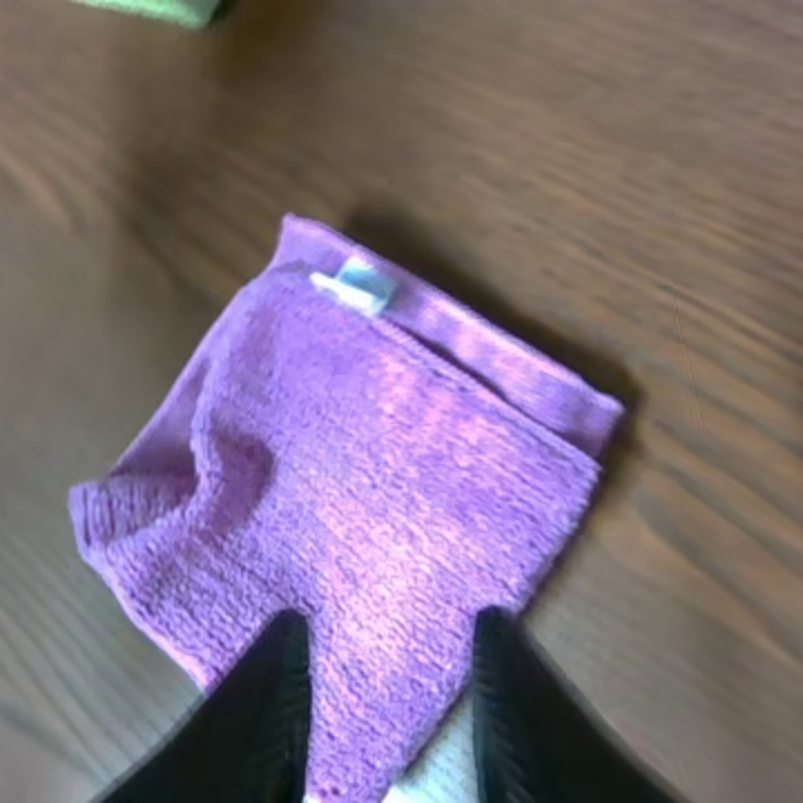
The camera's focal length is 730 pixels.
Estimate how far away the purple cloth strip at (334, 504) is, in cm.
24.5
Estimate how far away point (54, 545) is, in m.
0.312
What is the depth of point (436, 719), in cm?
22.5
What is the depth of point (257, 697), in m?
0.068
